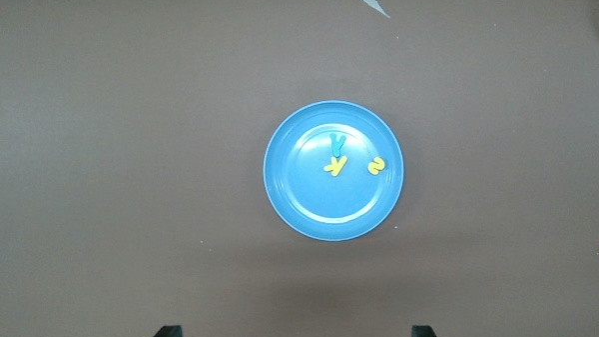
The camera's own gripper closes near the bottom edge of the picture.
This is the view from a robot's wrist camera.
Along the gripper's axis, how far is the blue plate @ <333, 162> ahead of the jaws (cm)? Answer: Around 39.8 cm to go.
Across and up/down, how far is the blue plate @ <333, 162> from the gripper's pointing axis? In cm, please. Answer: Move the gripper 2.6 cm to the right and 6.3 cm up.
